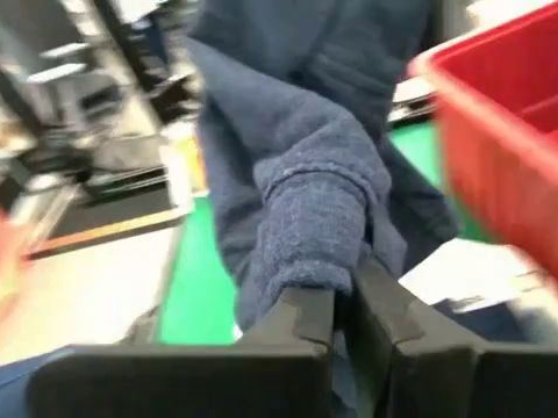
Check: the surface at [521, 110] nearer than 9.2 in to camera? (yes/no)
no
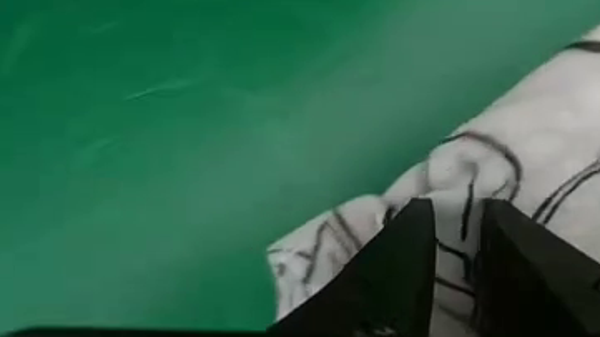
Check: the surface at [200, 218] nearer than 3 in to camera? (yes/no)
no
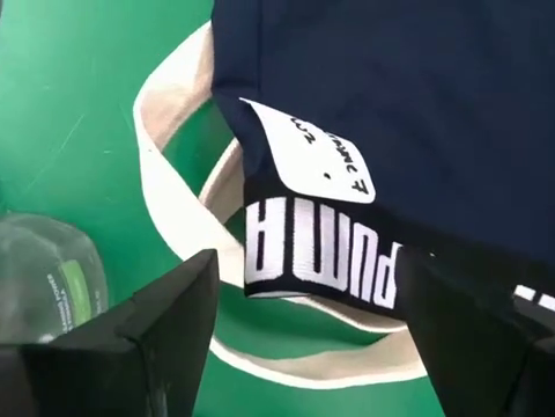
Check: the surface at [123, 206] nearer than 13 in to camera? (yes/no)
yes
